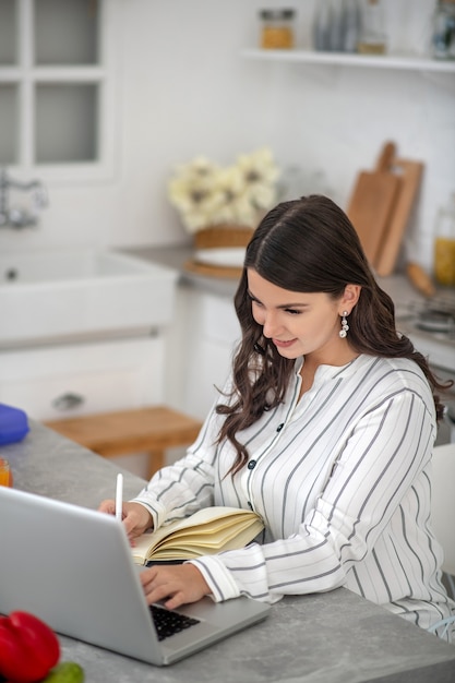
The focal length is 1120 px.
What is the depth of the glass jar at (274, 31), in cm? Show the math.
Edge pixels: (276, 9), (276, 49)
Real span ≈ 14.7 cm
Span in pixels = 49 - 9 = 40 px
Distance = focal length * real span / span in pixels = 1120 * 14.7 / 40 = 411.6 cm
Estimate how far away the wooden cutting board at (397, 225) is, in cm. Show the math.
Edge pixels: (410, 159), (389, 276)
Real span ≈ 40.1 cm
Span in pixels = sqrt((410 - 389)^2 + (276 - 159)^2) = 119 px
Distance = focal length * real span / span in pixels = 1120 * 40.1 / 119 = 377.4 cm
